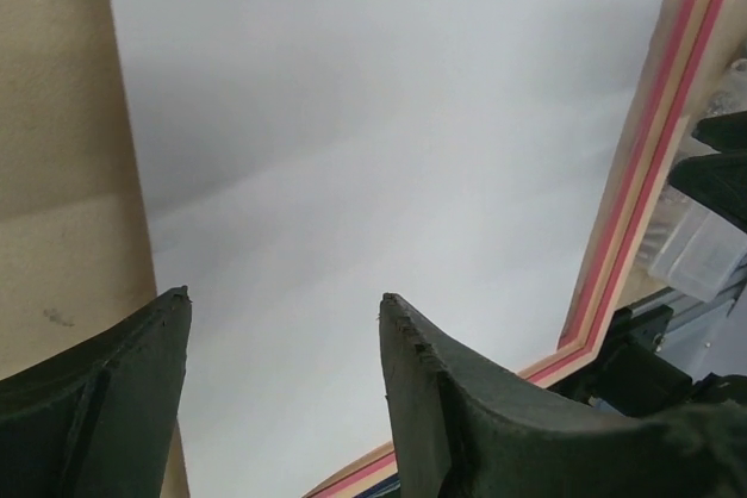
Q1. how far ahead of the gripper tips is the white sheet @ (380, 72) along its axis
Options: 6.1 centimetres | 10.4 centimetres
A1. 10.4 centimetres

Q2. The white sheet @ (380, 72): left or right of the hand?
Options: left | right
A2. right

